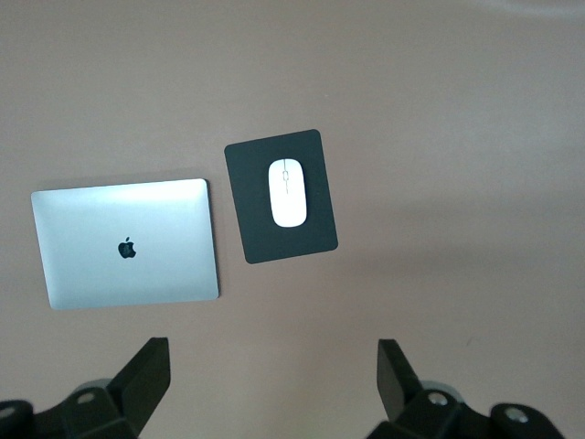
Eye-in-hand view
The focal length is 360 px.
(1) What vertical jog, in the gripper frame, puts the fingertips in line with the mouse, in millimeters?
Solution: up: 110 mm
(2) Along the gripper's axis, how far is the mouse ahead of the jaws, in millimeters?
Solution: 430 mm
